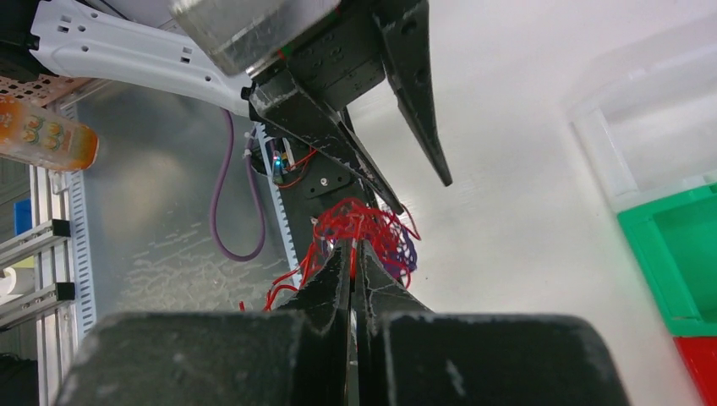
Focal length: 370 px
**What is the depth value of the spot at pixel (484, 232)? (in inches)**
It's about 16.7 in away.

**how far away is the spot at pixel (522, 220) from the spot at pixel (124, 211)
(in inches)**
About 23.2 in.

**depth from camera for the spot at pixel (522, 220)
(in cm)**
About 41.4 cm.

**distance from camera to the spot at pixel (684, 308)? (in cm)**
It's roughly 32.2 cm from the lens.

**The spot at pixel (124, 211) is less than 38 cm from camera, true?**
no

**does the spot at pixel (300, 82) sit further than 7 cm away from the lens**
yes

